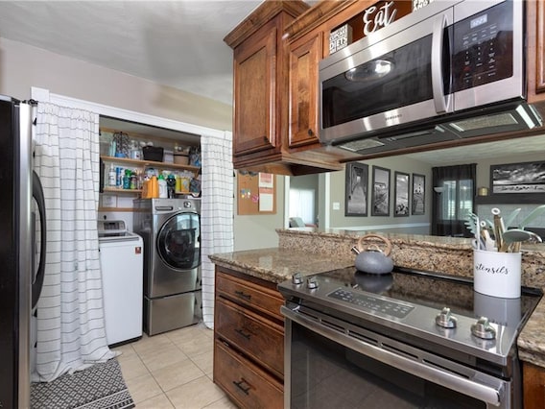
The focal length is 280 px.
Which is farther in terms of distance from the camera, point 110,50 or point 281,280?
point 110,50

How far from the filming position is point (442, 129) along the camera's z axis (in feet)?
3.88

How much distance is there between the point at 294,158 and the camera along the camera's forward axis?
1790 mm

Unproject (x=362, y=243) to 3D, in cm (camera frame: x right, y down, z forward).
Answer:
(52, 22, 160)

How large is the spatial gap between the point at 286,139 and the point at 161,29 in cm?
126

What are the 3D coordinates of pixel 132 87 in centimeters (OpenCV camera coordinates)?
(-135, -113, 272)

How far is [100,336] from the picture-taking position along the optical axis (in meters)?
2.41

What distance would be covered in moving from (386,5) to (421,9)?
0.92 feet

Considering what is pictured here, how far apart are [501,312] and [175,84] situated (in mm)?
3093

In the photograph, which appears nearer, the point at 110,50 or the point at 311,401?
the point at 311,401

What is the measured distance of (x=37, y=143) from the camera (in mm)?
2158

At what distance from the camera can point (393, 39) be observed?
1.14m

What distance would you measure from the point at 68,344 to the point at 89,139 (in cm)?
170

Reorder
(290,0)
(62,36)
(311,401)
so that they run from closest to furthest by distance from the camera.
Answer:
(311,401) < (290,0) < (62,36)

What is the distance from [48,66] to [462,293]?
3.21m

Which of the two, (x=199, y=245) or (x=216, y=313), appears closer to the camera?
(x=216, y=313)

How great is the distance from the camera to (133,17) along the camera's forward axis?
1.88m

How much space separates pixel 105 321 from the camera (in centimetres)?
251

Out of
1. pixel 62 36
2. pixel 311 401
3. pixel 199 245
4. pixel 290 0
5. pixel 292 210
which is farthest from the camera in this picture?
pixel 292 210

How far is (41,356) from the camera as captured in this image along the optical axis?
2.13 metres

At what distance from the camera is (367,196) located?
455 centimetres

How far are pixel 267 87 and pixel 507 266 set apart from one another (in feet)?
4.95

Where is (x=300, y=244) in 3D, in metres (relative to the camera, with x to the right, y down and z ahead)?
(0.22, 0.30, 2.11)
